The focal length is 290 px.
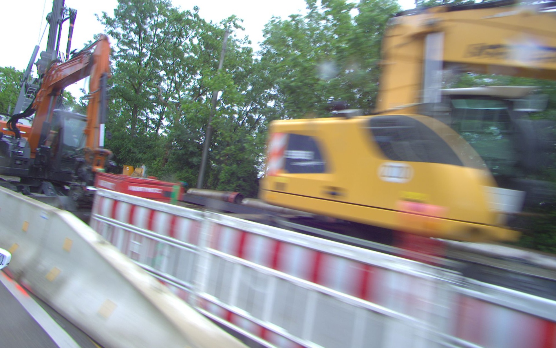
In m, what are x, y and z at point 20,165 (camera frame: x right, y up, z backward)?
(-6.46, 0.39, -7.14)

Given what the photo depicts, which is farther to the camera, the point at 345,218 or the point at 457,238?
the point at 345,218

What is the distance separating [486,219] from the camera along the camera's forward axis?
2548mm

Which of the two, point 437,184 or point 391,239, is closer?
point 437,184

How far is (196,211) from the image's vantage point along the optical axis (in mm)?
11073

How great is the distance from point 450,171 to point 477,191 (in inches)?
11.5

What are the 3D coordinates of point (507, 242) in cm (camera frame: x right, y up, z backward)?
(275, -70, -344)

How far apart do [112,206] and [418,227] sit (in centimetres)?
378

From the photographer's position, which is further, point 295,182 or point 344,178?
point 295,182

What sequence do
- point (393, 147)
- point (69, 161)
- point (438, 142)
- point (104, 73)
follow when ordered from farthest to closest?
1. point (69, 161)
2. point (104, 73)
3. point (393, 147)
4. point (438, 142)

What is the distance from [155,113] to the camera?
24.1 metres

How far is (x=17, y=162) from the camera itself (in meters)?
6.75

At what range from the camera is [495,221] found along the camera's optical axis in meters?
2.58

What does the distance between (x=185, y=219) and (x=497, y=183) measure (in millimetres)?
8291

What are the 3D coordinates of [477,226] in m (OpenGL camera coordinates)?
(1.72, -0.37, -2.49)

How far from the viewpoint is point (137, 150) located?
20715mm

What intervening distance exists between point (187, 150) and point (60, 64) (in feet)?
32.5

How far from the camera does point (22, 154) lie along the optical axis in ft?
23.4

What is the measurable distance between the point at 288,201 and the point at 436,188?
166 centimetres

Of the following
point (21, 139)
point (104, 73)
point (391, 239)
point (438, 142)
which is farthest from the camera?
point (21, 139)

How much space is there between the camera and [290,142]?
3.63m

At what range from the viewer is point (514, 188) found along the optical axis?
3.37 meters

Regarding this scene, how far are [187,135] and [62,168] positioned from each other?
909 centimetres
